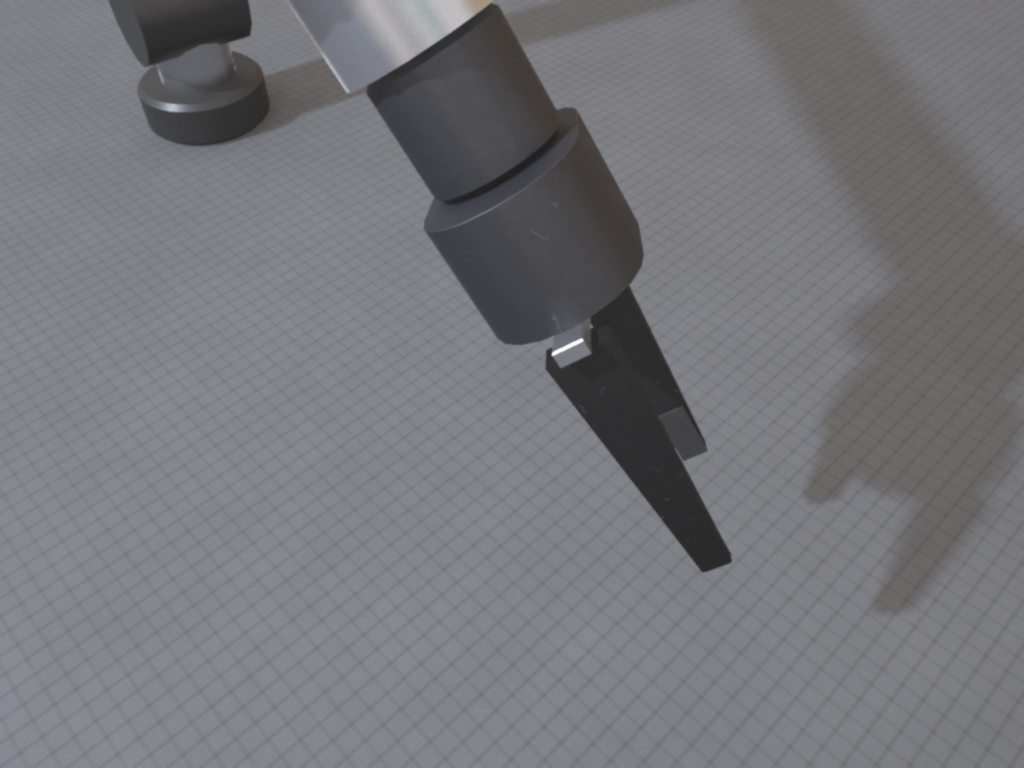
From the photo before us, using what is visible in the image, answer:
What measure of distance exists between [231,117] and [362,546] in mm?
400

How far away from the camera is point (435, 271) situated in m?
0.570

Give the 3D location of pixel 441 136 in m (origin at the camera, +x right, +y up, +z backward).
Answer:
(-0.021, 0.072, -0.250)

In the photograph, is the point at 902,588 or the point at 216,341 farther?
the point at 216,341

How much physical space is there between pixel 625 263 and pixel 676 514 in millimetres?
92

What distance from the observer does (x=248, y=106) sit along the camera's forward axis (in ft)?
2.206

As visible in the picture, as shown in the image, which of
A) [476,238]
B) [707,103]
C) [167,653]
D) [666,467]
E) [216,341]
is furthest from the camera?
[707,103]

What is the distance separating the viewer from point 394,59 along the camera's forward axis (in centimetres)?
23.5

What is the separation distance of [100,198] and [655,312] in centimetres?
41.1

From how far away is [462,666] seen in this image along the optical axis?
1.261ft

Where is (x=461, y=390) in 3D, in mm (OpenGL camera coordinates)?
(-29, -4, -497)

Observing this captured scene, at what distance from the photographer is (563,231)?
0.249m

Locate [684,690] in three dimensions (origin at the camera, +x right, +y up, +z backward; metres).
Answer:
(0.076, -0.134, -0.376)

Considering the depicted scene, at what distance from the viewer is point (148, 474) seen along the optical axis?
45.8 cm

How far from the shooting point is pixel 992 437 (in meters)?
0.472

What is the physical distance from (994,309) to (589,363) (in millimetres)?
398

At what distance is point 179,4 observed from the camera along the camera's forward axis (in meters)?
0.606

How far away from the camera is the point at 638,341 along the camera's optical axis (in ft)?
1.134

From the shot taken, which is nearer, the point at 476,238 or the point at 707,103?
the point at 476,238

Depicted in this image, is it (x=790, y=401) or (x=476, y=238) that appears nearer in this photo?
(x=476, y=238)

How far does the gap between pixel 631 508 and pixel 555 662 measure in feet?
0.304

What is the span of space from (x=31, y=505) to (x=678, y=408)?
33.4cm

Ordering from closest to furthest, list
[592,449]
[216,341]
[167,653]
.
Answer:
[167,653], [592,449], [216,341]
